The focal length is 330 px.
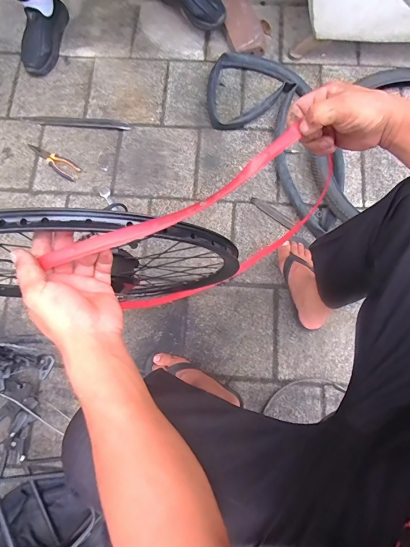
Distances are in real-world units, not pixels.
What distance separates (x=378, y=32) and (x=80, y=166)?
0.948 m

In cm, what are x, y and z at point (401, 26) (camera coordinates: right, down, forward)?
(54.3, -68.4, 91.0)

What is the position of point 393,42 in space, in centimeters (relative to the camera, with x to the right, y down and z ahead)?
(56.7, -69.5, 99.2)

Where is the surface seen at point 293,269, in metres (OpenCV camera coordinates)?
(0.224, -0.009, 0.837)

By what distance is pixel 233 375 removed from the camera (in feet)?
2.824

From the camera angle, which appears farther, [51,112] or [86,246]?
[51,112]

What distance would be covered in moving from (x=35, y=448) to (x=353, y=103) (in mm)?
977

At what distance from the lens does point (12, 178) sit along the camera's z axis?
0.986 metres

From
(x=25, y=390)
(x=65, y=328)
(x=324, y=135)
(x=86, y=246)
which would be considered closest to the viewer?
(x=65, y=328)

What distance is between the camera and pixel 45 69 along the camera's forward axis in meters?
1.016

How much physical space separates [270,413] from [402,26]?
1110 mm

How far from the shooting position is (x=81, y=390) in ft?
1.065

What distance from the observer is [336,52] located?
1.016 metres

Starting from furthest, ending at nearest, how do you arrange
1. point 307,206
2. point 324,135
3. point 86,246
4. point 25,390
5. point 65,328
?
point 307,206 > point 25,390 > point 324,135 > point 86,246 > point 65,328

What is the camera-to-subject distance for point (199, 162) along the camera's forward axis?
986 mm

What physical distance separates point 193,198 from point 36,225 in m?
0.647

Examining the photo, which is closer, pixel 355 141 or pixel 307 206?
pixel 355 141

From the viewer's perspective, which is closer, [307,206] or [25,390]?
[25,390]

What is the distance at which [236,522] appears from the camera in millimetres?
355

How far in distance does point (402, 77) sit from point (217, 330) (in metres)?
0.970

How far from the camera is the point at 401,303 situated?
43.8cm

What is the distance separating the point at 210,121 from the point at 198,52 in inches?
10.17

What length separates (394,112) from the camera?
38.9 cm
